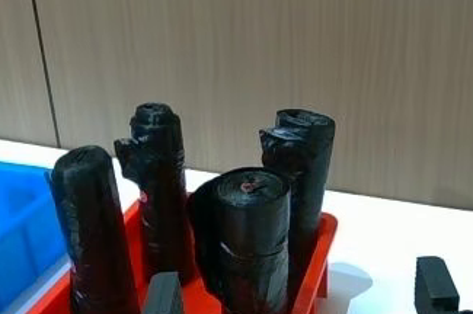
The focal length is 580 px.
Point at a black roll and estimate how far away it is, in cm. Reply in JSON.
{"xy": [102, 294], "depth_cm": 38.4}
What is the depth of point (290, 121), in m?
0.43
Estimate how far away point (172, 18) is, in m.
0.65
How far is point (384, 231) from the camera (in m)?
0.58
